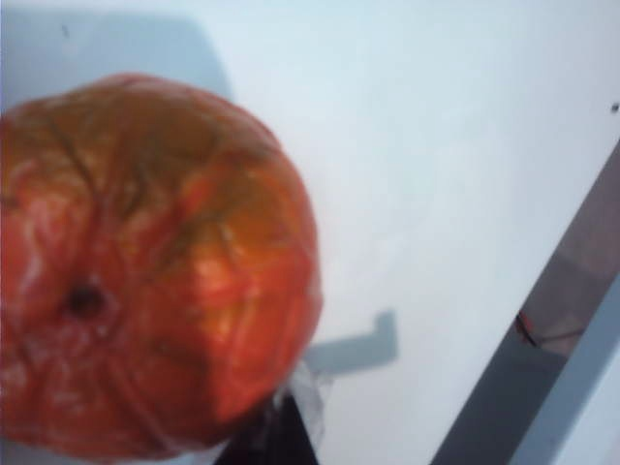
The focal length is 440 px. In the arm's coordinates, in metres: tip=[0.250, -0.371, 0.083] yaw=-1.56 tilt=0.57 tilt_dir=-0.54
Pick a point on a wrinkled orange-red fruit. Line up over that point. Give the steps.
Wrinkled orange-red fruit: at (162, 295)
Where the gripper would land: (242, 349)
Gap right in the image ≈ -0.024 m
Gap up in the image ≈ 0.027 m
Image right, in the arm's axes = (cos(yaw), sin(yaw)) = (cos(-1.56), sin(-1.56)) = (0.011, -1.000)
Image up, in the arm's axes = (-sin(yaw), cos(yaw)) = (1.000, 0.011)
Move = gap right × image right + gap up × image up = -0.024 × (0.011, -1.000) + 0.027 × (1.000, 0.011) = (0.027, 0.024) m
Goal = tip + move = (0.250, -0.371) + (0.027, 0.024) = (0.277, -0.347) m
Distance to move = √(0.027² + 0.024²) = 0.036 m
Lined up before moving (within 0.02 m)? 0.036 ≥ 0.02, so no
